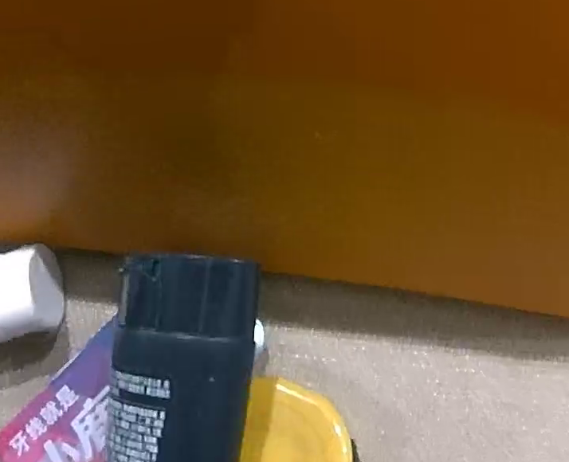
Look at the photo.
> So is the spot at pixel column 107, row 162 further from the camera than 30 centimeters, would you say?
no
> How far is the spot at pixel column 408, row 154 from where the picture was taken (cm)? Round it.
14
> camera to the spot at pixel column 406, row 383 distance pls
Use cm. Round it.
17
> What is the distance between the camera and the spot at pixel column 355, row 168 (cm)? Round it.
15
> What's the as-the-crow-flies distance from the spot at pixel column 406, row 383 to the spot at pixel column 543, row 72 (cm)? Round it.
10
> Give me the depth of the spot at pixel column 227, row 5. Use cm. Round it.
11
